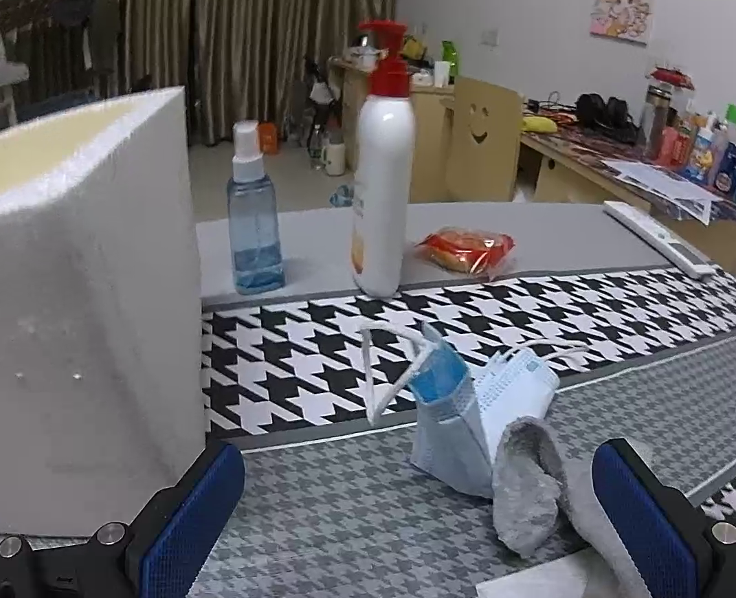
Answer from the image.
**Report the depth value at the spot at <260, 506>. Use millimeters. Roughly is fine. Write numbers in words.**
one hundred eighty-three millimetres

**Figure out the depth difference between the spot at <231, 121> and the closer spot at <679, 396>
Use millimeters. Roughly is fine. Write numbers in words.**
three thousand seventy-seven millimetres

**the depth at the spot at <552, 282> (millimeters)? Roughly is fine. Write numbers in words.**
three hundred fifty-seven millimetres

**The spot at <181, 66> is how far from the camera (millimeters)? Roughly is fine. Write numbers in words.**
two thousand nine hundred thirty-three millimetres

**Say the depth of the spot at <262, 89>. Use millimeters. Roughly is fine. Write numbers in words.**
three thousand two hundred fifty-three millimetres

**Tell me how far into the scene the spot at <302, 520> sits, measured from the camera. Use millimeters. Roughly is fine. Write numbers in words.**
one hundred seventy-seven millimetres

